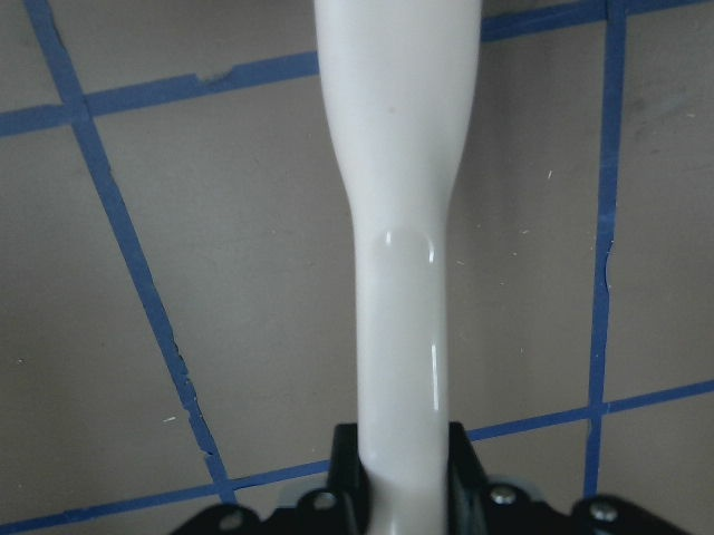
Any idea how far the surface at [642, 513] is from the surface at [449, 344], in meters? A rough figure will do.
0.20 m

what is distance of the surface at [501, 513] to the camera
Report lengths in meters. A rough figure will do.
0.11 m

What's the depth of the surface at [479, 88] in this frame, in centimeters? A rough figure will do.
24 cm

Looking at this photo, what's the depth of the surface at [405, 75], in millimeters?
118 mm

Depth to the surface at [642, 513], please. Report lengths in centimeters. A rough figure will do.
10 cm

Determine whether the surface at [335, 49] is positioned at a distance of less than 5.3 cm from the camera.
nope

